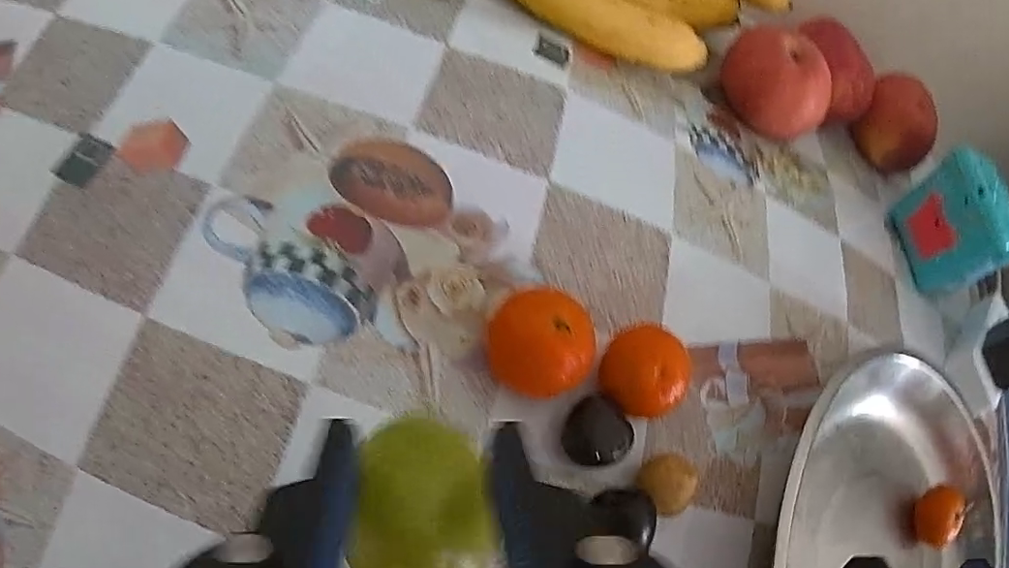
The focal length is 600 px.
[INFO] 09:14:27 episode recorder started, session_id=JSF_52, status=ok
> which is nearer, the green apple at pixel x=423, y=523 or the checked tablecloth at pixel x=97, y=218
the green apple
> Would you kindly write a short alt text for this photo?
A gripper at work above a checked tablecloth with assorted fruit and a metal dish.
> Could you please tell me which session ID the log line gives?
The session ID in the log line is JSF_52.
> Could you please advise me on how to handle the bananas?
Lift them gently with a light, even grip so that they don't bruise.
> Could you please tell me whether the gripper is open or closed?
Partly open, around a fruit
